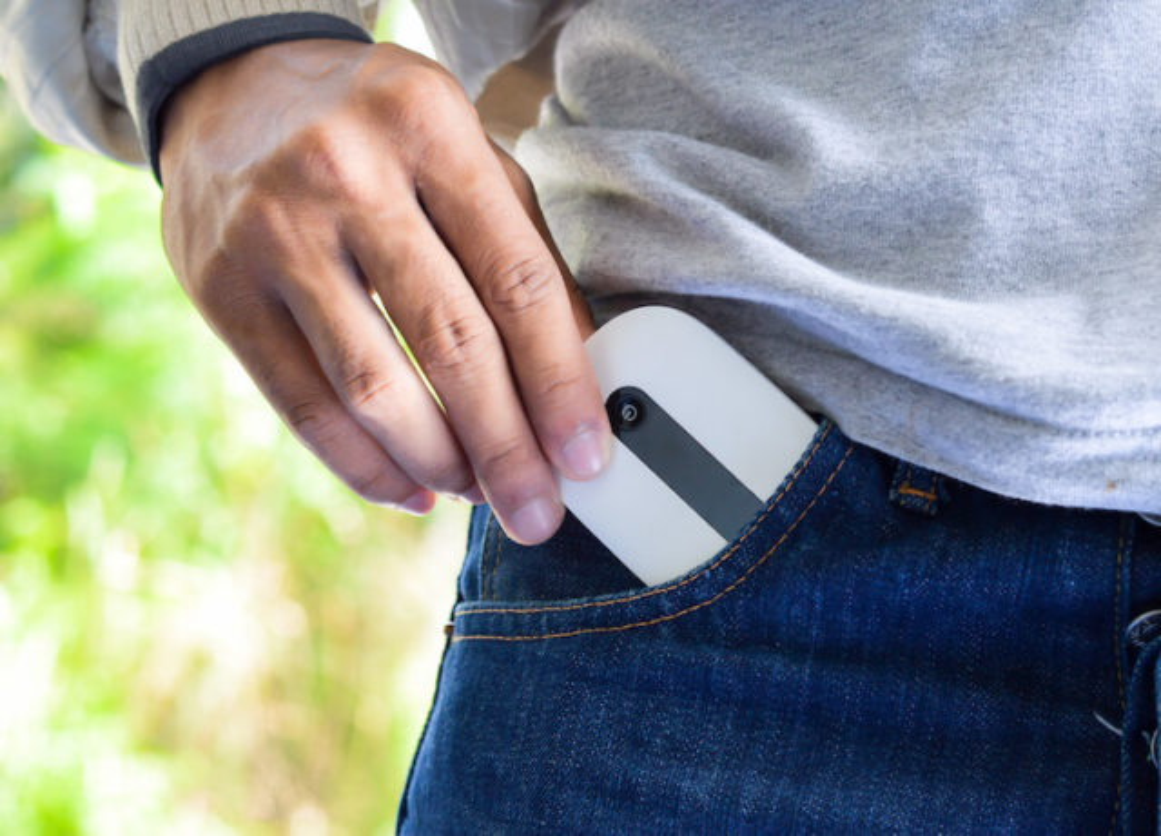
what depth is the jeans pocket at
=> 16.9 in.
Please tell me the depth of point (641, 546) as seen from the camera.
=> 16.7 in.
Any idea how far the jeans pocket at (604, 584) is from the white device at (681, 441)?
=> 1.8 in.
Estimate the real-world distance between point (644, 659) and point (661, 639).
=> 0.3 in.
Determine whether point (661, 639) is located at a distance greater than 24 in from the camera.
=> Nope.
